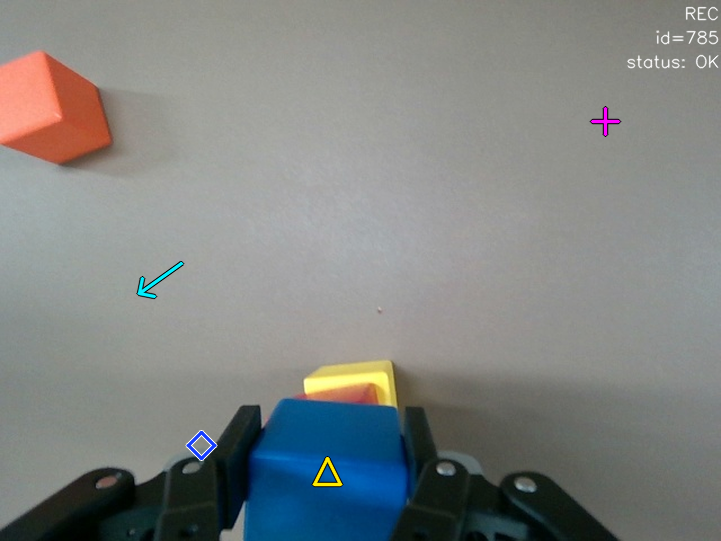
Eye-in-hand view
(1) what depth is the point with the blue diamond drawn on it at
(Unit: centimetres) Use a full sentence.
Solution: The point with the blue diamond drawn on it has a depth from the camera of 30.8 centimeters.
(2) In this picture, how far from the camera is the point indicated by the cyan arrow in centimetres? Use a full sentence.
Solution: The camera depth at the point indicated by the cyan arrow is 31.9 centimeters.
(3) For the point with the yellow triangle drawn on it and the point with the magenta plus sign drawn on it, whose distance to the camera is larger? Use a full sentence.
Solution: Between the point with the yellow triangle drawn on it and the point with the magenta plus sign drawn on it, the object deeper in the scene is the point with the magenta plus sign drawn on it.
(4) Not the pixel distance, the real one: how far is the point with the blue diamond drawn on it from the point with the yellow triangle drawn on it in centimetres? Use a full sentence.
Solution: The point with the yellow triangle drawn on it lies at a distance from the point with the blue diamond drawn on it of about 21.6 centimeters.
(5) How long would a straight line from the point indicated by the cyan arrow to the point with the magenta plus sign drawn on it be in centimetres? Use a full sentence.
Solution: The point indicated by the cyan arrow and the point with the magenta plus sign drawn on it are 34.6 centimeters apart.
